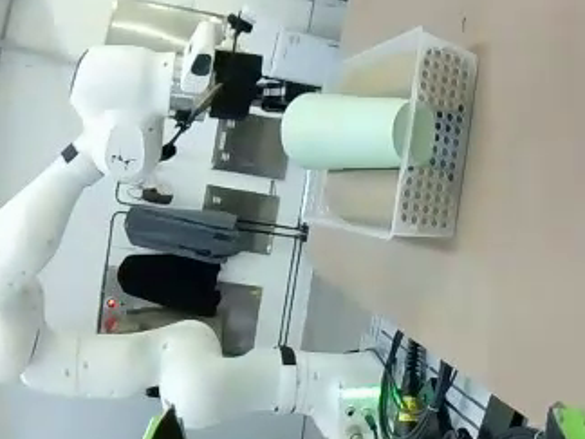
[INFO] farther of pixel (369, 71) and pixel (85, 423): Pixel (85, 423)
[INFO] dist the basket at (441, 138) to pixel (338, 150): 10.4 cm
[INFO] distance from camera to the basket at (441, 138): 62.1 cm
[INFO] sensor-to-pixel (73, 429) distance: 403.5 cm
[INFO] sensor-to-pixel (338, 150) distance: 65.5 cm
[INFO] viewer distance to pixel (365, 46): 106.7 cm
